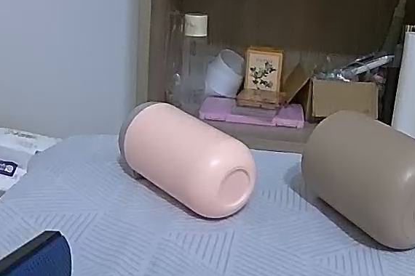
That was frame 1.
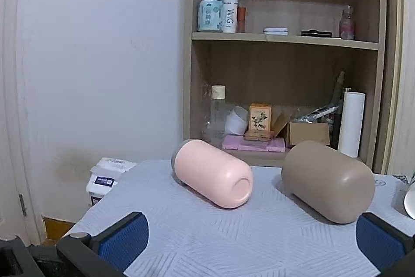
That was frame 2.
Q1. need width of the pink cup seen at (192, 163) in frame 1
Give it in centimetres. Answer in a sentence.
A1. Edge to edge, the pink cup seen at (192, 163) in frame 1 spans 6.0 centimetres.

